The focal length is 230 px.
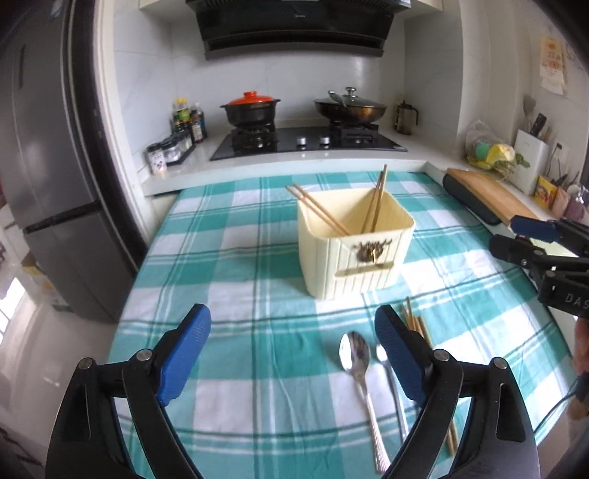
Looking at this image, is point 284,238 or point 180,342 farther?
point 284,238

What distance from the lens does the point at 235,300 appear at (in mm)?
366

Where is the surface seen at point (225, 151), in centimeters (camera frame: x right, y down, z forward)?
(-26.4, -34.0, 81.7)

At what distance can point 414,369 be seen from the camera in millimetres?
68

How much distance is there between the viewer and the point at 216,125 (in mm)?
1093

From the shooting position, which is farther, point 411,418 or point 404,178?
point 404,178

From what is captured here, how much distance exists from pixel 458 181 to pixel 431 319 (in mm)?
508

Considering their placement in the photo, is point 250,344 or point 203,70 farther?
point 203,70

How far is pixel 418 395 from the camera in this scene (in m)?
0.061

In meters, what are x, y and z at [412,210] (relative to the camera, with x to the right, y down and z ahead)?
(0.316, -0.078, 0.563)

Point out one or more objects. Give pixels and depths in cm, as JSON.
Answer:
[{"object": "cream holder", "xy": [355, 240], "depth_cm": 28.9}, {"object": "checked tablecloth", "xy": [233, 266], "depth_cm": 42.6}]

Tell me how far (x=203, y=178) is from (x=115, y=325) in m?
1.178

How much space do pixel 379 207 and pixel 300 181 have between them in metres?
0.354

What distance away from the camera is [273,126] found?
97.4 cm

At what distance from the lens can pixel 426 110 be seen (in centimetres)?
91.0

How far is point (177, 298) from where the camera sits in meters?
0.366

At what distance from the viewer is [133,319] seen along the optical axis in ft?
1.059

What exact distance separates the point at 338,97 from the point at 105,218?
926mm
